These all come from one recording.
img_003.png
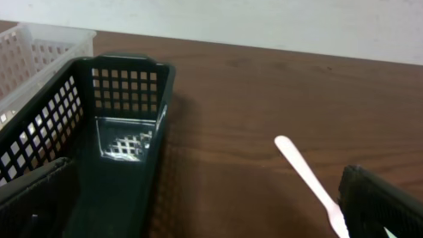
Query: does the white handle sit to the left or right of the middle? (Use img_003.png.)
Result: Right
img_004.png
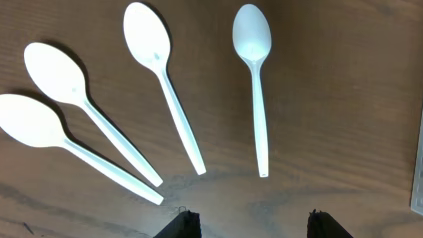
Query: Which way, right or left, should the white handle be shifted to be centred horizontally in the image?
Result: Right
